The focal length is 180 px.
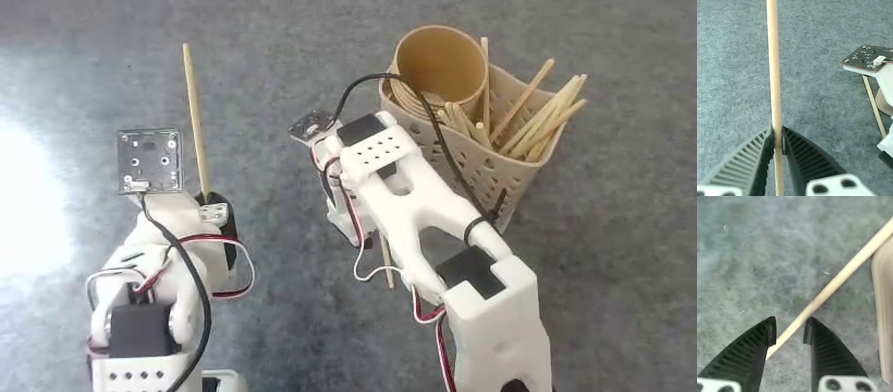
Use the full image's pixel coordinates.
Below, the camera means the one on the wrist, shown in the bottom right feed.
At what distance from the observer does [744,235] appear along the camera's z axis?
0.102m

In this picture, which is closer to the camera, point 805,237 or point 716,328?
point 805,237

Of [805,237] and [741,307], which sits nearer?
[805,237]

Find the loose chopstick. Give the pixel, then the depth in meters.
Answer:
(841, 274), 0.112 meters

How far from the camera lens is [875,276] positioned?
11.3 cm

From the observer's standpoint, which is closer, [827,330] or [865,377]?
[865,377]

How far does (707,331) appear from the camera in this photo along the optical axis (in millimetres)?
140

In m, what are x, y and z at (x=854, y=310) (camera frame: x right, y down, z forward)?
(0.041, 0.011, 0.127)

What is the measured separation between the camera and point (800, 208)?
0.309ft

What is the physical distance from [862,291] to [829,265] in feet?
0.094

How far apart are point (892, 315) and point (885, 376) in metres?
0.071

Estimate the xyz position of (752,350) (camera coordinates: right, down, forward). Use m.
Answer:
(-0.022, 0.029, 0.095)

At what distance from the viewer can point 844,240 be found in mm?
103

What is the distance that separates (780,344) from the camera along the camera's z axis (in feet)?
0.478

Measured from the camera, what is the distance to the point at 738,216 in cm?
9.7

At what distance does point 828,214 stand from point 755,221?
0.038 m

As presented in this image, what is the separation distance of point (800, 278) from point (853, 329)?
0.188ft

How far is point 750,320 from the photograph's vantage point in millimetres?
134
